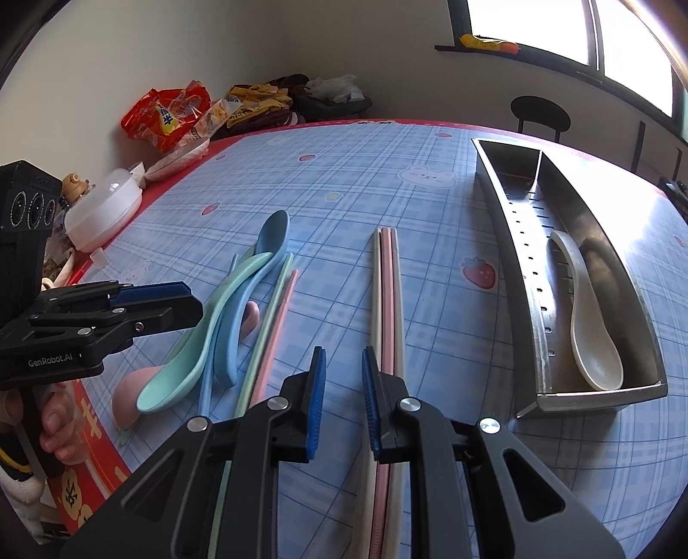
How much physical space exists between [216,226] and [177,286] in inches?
6.14

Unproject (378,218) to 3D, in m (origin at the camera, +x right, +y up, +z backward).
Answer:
(0.031, 0.060, -0.226)

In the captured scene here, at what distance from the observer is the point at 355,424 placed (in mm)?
118

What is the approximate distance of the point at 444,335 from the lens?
0.466 feet

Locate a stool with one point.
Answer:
(540, 112)

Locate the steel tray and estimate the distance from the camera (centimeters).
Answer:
(516, 258), 12.2 centimeters

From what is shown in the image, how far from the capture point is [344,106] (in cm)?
86.0

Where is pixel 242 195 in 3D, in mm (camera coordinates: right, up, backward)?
(-132, 120, -317)

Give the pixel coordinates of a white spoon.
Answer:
[589,327]

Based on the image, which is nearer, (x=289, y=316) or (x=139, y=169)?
(x=289, y=316)

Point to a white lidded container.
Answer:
(103,211)

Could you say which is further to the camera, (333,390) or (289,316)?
(289,316)

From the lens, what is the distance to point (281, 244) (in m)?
0.195

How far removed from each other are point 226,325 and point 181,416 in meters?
0.070

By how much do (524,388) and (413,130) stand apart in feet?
1.437

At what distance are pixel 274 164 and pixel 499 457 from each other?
1.390 ft

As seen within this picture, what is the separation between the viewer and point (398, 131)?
39.3 centimetres

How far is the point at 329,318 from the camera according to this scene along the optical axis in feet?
0.541

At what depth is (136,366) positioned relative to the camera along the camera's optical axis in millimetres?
161

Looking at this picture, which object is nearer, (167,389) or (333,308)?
(167,389)

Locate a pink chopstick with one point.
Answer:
(280, 318)

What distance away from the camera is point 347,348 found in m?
0.148
